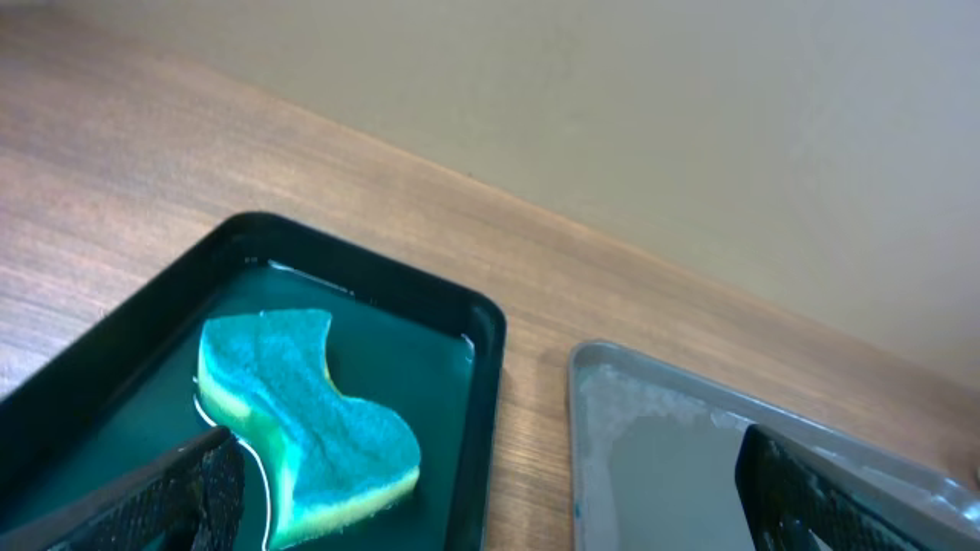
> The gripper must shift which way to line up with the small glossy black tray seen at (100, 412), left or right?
left
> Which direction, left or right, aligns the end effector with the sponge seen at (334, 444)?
left
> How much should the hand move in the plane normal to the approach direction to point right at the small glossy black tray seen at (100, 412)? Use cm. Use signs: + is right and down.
-17.5, 8.0
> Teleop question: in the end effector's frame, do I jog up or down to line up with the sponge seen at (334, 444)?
down
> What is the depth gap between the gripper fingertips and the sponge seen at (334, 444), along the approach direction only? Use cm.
9.3
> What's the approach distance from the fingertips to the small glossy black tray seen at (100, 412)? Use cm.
10.0
